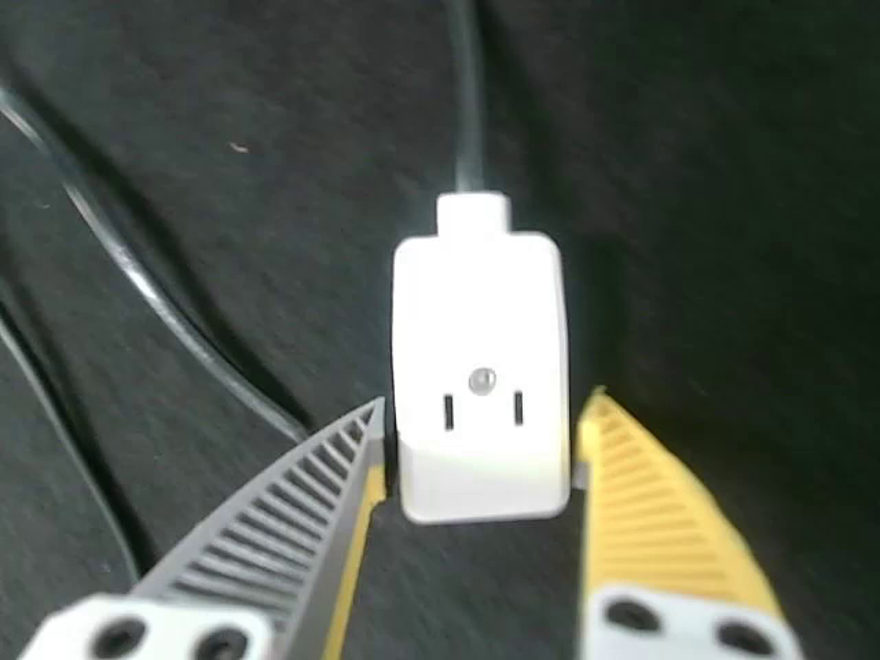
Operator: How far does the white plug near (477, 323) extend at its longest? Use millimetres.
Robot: 58
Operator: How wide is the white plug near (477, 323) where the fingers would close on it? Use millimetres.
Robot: 30
